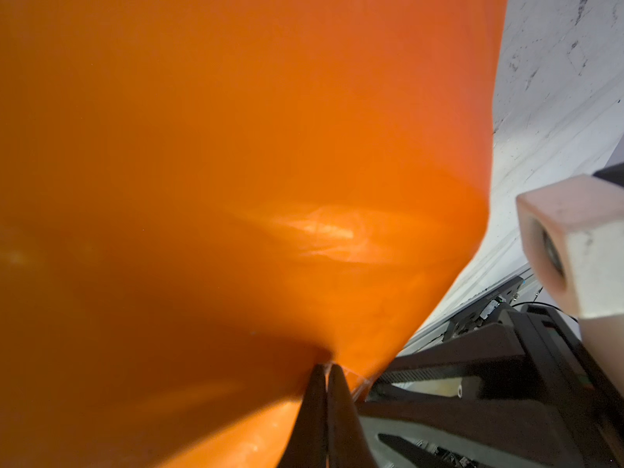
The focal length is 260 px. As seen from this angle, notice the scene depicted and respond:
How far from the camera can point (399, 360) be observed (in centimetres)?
12.7

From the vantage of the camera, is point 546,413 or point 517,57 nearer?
point 546,413

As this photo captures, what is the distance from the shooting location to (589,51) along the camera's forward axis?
22.9 cm

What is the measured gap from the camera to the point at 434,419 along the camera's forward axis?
97 mm

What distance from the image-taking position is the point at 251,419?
0.309ft

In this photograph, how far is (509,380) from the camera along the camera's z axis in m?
0.11

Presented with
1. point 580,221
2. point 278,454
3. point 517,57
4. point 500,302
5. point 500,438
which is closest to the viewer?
point 580,221

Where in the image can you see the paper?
(204, 162)

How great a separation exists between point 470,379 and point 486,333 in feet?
0.07

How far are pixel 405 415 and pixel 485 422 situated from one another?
0.092 ft

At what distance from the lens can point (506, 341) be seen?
0.11m

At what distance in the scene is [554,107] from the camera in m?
0.24

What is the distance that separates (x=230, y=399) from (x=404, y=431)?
6.9 centimetres

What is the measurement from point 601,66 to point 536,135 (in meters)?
0.10

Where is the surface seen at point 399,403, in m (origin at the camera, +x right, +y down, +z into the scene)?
(0.037, 0.066, 0.108)

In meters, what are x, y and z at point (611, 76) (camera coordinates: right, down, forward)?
(0.342, -0.168, 0.275)

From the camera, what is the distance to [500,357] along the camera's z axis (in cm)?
11.0

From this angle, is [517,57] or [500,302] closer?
[517,57]
